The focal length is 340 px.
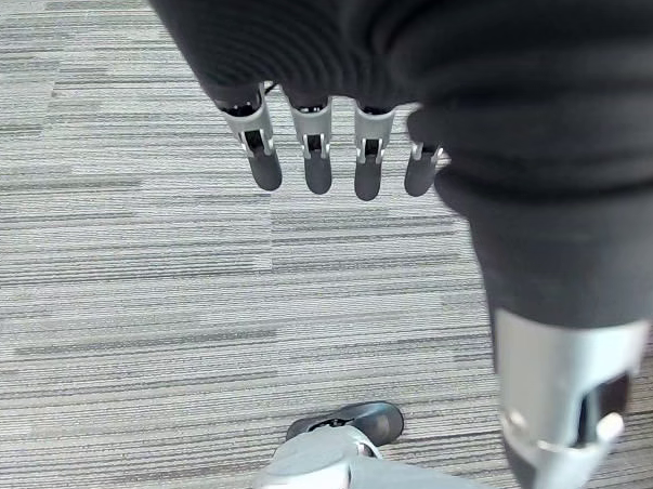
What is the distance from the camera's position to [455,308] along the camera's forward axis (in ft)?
1.791

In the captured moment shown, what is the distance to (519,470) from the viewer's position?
8.3 cm

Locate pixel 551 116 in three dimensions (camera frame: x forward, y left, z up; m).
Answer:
(0.049, -0.032, 0.018)

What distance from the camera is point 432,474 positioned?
22.1 centimetres

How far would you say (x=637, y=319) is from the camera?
5.9cm

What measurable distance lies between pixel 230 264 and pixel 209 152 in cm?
21.2

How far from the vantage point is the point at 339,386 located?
488 mm

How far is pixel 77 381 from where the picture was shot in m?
0.471

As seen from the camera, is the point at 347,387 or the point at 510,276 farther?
the point at 347,387

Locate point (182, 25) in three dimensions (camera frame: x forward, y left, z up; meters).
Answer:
(0.076, 0.031, 0.047)

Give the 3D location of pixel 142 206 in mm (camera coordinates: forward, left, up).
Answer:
(561, 299, 62)

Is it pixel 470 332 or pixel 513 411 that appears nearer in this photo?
pixel 513 411

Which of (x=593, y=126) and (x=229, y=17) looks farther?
(x=229, y=17)

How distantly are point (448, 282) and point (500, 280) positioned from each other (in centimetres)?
52.8

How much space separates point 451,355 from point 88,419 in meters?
0.530

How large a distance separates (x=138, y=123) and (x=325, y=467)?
0.624m

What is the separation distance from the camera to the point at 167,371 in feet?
1.583

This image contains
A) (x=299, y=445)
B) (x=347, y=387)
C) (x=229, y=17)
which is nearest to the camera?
(x=229, y=17)

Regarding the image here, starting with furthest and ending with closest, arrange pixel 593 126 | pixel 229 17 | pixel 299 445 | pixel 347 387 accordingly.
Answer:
pixel 347 387 > pixel 299 445 > pixel 229 17 > pixel 593 126

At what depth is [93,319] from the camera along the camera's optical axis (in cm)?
49.8

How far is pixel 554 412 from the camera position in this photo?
69 millimetres

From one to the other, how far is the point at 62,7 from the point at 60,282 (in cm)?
57.2

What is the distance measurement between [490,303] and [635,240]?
0.089ft
